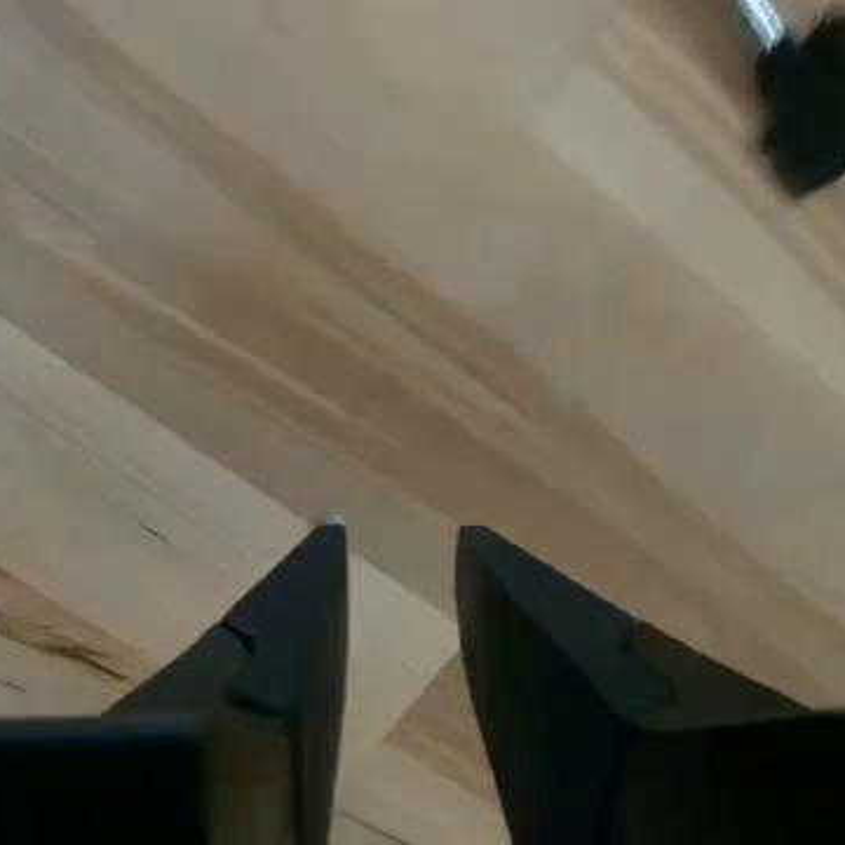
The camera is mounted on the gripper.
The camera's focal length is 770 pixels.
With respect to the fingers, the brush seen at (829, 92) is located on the right.
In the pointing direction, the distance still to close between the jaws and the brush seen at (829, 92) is 6.5 centimetres.
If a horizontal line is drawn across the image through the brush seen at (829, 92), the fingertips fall below it.
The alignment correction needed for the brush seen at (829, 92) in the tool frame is 8.5 centimetres to the right and 6.4 centimetres up.
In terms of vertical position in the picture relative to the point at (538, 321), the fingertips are further down.
